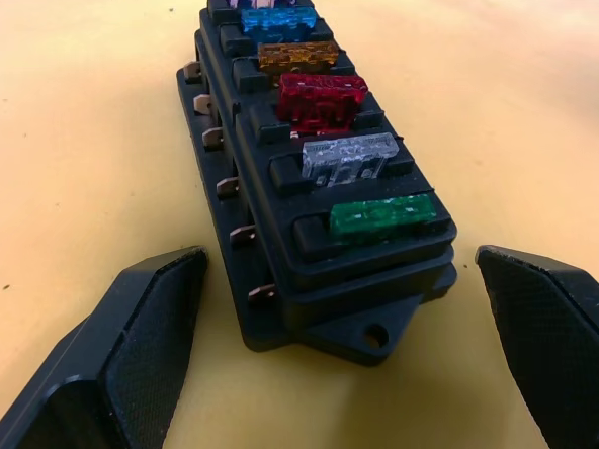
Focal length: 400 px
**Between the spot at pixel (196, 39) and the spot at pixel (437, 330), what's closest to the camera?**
The spot at pixel (437, 330)

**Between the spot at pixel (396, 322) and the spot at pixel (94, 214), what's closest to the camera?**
The spot at pixel (396, 322)

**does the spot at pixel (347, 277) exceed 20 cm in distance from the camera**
Nope

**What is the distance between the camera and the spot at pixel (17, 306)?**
About 9.2 cm

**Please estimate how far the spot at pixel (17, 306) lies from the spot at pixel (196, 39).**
About 9.1 cm

